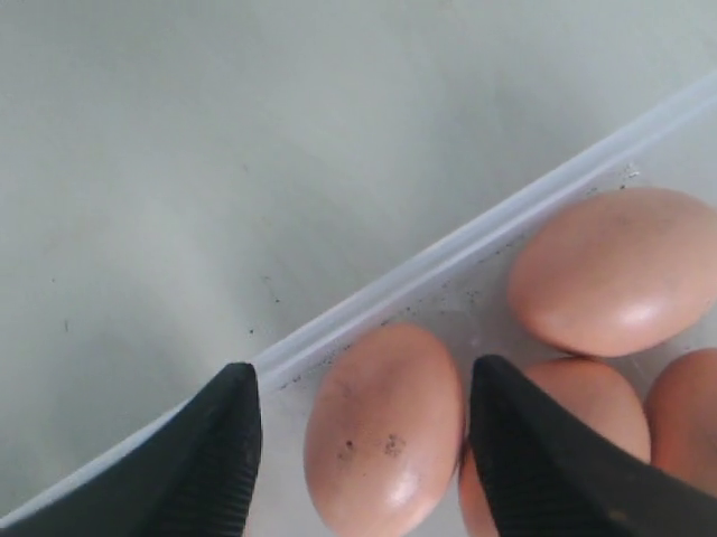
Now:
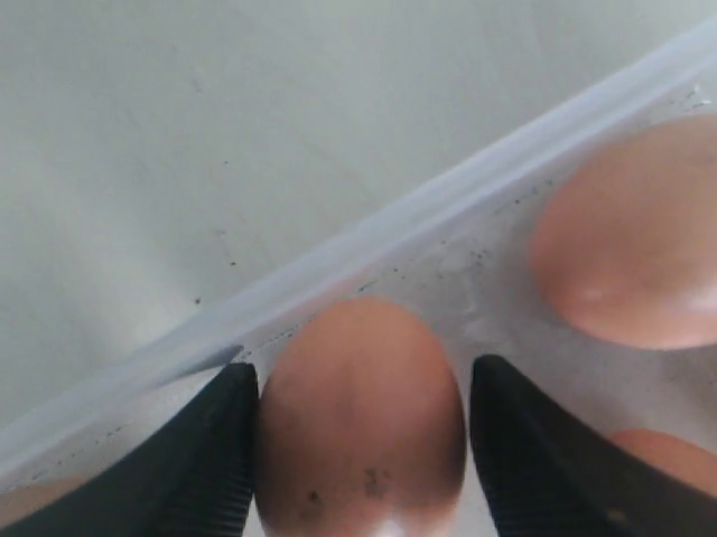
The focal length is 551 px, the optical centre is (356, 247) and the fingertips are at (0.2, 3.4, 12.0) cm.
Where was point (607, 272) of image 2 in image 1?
[563, 302]
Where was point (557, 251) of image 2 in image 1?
[524, 287]
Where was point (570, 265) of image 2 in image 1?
[537, 298]
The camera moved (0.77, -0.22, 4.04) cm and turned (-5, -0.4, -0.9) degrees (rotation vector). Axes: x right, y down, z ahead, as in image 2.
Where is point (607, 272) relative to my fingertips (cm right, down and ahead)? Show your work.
Match in image 1: (563, 302)
Lens distortion: small
Corrected for the turn = (563, 302) rotated by (5, 0.4, 0.9) degrees = (566, 257)
Parallax in x = 566 − 607 = -41 px
Pixels from centre = 566 − 356 = 210 px
Depth = (focal length × move right − pixels from centre × move ahead) / parallax = (551 × 0.77 − 210 × 4.04) / (-41) = (424.27 − 848.4) / (-41) = -424.13 / (-41) = 10.3 cm
Right of the camera = (x − centre x) × depth / focal length = (607 − 356) × 10.3 / 551 = 4.7 cm
Down from the camera = (y − centre y) × depth / focal length = (272 − 247) × 10.3 / 551 = 0.5 cm
Offset = (right, down, depth) − fingertips = (4.7, 0.5, 10.3) − (0.2, 3.4, 12.0) = (4.5, -2.9, -1.7) cm
Would the fingertips close on that exact spot? no
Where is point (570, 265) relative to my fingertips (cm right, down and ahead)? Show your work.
Match in image 1: (537, 298)
Lens distortion: small
Corrected for the turn = (537, 298) rotated by (5, 0.4, 0.9) degrees = (540, 253)
Parallax in x = 540 − 570 = -30 px
Pixels from centre = 540 − 356 = 184 px
Depth = (focal length × move right − pixels from centre × move ahead) / parallax = (551 × 0.77 − 184 × 4.04) / (-30) = (424.27 − 743.36) / (-30) = -319.09 / (-30) = 10.6 cm
Right of the camera = (x − centre x) × depth / focal length = (570 − 356) × 10.6 / 551 = 4.1 cm
Down from the camera = (y − centre y) × depth / focal length = (265 − 247) × 10.6 / 551 = 0.3 cm
Offset = (right, down, depth) − fingertips = (4.1, 0.3, 10.6) − (0.2, 3.4, 12.0) = (3.9, -3.1, -1.4) cm
Would the fingertips close on that exact spot? no
